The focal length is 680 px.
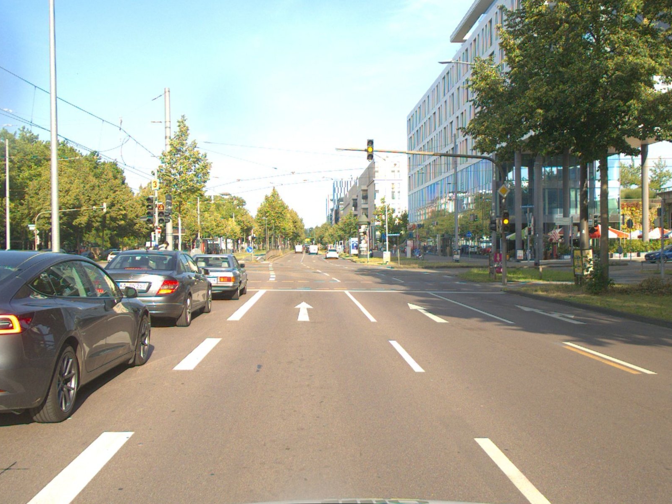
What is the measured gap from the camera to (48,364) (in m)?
5.50

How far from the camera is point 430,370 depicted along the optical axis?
877 cm

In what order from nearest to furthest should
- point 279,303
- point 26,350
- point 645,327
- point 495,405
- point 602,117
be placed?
point 26,350
point 495,405
point 645,327
point 279,303
point 602,117

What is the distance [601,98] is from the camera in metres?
21.5

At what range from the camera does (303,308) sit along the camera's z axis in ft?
56.7

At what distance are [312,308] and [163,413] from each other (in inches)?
445

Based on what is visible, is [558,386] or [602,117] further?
[602,117]

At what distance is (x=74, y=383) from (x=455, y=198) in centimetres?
6100

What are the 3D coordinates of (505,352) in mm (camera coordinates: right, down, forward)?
(2570, 1449, 10255)

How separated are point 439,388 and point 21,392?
4.28 m

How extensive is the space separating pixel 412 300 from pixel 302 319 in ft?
19.9

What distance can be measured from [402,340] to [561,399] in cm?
471

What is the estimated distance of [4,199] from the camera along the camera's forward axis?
7070 centimetres

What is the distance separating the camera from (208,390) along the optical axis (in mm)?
7408

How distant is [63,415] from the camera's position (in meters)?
5.77

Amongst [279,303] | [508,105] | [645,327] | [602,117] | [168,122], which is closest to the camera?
[645,327]

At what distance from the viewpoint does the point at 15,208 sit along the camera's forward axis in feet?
248

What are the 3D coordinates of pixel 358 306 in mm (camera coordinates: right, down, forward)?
(594, 1398, 18124)

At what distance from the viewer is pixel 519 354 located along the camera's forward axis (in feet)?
33.4

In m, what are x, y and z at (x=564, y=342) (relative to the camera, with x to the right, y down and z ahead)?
(3.83, 1.44, 11.35)

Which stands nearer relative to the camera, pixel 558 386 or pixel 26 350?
pixel 26 350

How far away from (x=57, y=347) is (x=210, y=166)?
87.3 feet

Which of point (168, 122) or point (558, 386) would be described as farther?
point (168, 122)
